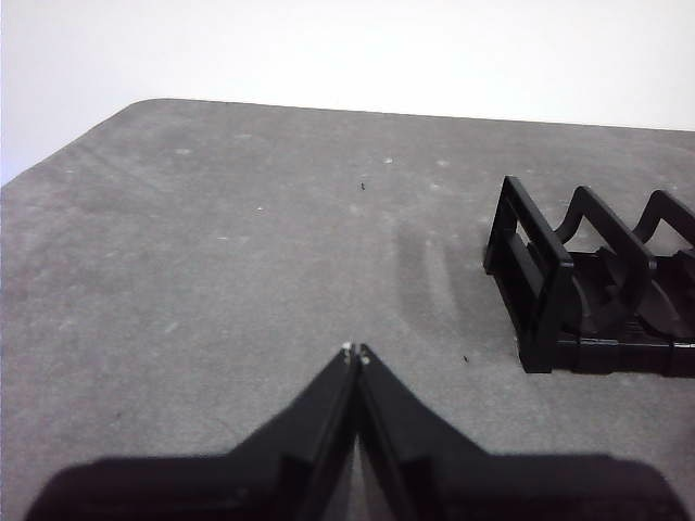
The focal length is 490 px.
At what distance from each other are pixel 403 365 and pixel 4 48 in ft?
2.50

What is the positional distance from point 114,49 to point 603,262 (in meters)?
0.70

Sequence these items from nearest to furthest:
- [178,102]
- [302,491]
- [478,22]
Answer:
1. [302,491]
2. [478,22]
3. [178,102]

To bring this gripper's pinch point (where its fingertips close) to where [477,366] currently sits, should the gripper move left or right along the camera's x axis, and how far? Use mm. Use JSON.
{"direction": "right", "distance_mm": 73}

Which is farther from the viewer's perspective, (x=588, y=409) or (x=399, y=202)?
(x=399, y=202)

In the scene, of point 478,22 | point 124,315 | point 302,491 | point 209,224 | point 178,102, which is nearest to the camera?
point 302,491

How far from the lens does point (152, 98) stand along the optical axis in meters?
0.74

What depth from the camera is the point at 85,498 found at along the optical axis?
52 mm

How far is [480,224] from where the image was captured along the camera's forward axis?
1.493ft

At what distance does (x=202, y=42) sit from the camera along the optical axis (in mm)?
701

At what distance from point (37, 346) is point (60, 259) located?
0.10 meters

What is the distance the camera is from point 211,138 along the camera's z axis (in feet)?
1.99

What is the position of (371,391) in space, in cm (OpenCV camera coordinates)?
(0.3, 2.7, 10.2)

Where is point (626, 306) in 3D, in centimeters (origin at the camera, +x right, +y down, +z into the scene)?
(15.3, 2.6, 28.1)

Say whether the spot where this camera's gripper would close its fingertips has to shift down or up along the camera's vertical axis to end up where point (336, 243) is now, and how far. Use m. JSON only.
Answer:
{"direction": "up", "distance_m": 0.041}

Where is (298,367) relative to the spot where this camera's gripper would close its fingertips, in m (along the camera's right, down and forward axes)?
(-0.033, 0.035, 0.154)

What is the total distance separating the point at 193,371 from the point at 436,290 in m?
0.18

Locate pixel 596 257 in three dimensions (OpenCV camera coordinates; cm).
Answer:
(17.6, -0.2, 36.3)

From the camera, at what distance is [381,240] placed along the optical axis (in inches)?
16.46

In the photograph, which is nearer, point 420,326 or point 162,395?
point 162,395

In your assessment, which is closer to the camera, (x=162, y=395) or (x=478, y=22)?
(x=162, y=395)

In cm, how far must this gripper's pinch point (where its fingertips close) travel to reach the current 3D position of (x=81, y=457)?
17.4

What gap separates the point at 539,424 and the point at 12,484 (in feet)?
0.83

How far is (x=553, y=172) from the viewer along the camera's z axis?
0.57 meters

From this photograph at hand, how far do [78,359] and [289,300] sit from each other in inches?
5.10

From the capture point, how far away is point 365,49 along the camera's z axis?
0.70m

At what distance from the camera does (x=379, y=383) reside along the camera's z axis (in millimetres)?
105
